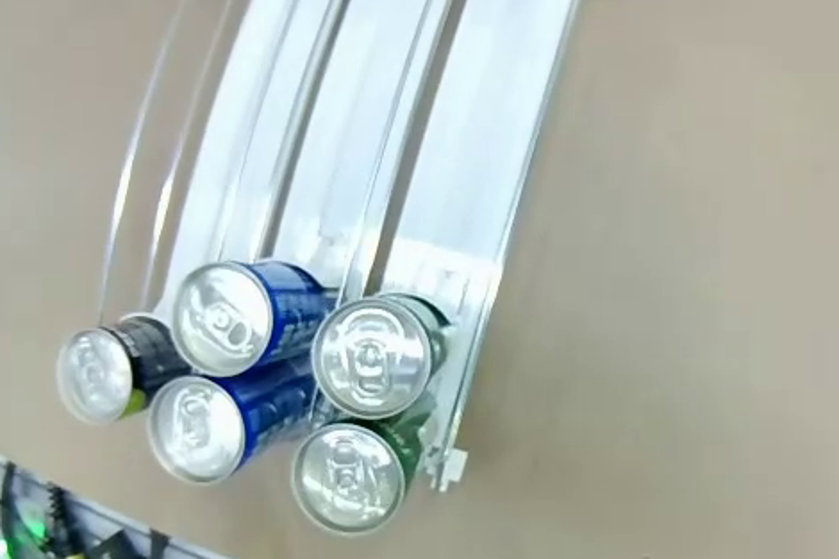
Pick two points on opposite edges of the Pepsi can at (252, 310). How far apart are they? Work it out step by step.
Actual size ≈ 4.6 cm
Opposite edges: (251, 263), (255, 367)
Size in pixels = √((255 - 251)² + (367 - 263)²) = 104 px
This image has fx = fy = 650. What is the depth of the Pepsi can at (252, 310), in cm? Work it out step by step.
Depth = focal length · actual size / size in pixels = 650 · 4.6 / 104 = 28.7 cm
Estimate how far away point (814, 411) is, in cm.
39.9
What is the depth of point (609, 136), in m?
0.385
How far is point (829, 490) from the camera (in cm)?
40.6
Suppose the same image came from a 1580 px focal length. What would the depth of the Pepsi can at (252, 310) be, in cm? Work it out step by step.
Depth = focal length · actual size / size in pixels = 1580 · 4.6 / 104 = 69.9 cm
